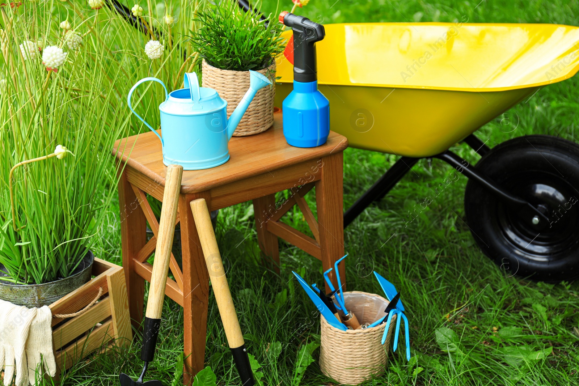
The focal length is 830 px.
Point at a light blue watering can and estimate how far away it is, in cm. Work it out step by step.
Pixel: (198, 122)
Edge pixels: (161, 142), (270, 82)
Span in the image = √((270 − 161)² + (142 − 82)²) = 124 px
Physical span ≈ 26.1 cm
Distance from the camera = focal length × physical span / span in the image = 830 × 26.1 / 124 = 174.7 cm
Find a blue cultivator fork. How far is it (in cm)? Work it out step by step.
Pixel: (396, 311)
Edge pixels: (376, 272), (408, 360)
Span in the image = √((408 − 376)² + (360 − 272)²) = 94 px
Physical span ≈ 22.1 cm
Distance from the camera = focal length × physical span / span in the image = 830 × 22.1 / 94 = 195.1 cm
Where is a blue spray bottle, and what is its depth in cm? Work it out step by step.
Pixel: (305, 87)
Edge pixels: (302, 17), (308, 146)
Span in the image = √((308 − 302)² + (146 − 17)²) = 129 px
Physical span ≈ 28.3 cm
Distance from the camera = focal length × physical span / span in the image = 830 × 28.3 / 129 = 182.1 cm
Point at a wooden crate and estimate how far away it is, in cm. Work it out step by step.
Pixel: (94, 319)
Edge pixels: (56, 373), (123, 270)
Span in the image = √((123 − 56)² + (373 − 270)²) = 123 px
Physical span ≈ 27.9 cm
Distance from the camera = focal length × physical span / span in the image = 830 × 27.9 / 123 = 188.3 cm
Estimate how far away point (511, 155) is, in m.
2.259
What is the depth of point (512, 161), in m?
2.257
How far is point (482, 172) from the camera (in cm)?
231.2
